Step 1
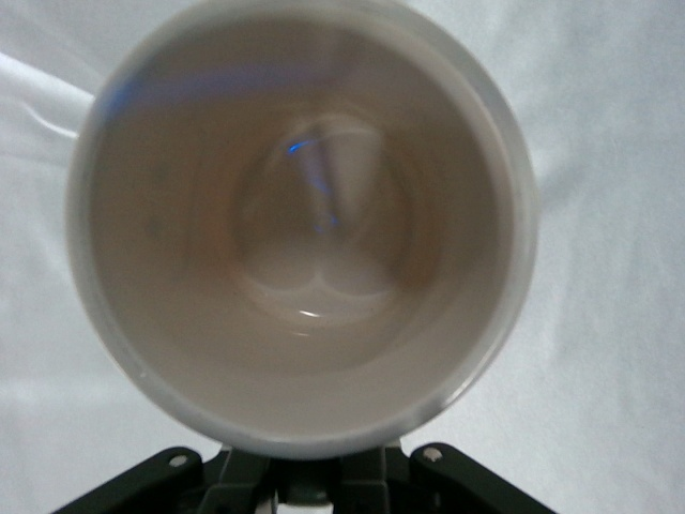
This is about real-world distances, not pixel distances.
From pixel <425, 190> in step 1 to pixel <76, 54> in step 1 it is twenty-two centimetres.
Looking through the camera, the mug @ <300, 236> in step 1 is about sixteen centimetres away.
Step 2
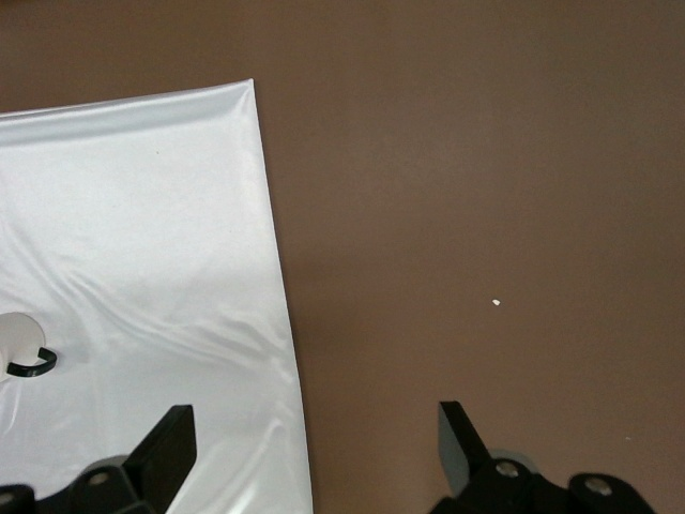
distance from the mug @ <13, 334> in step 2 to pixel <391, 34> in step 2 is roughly sixty-seven centimetres
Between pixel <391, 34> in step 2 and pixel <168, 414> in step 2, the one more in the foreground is pixel <168, 414> in step 2.
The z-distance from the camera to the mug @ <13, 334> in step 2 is fifty-eight centimetres.
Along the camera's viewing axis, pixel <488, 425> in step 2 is sixty-one centimetres out.
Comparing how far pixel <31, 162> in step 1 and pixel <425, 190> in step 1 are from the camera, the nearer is pixel <425, 190> in step 1.
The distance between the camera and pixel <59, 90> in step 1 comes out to twenty-three centimetres.
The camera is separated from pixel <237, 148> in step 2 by fifty-seven centimetres.
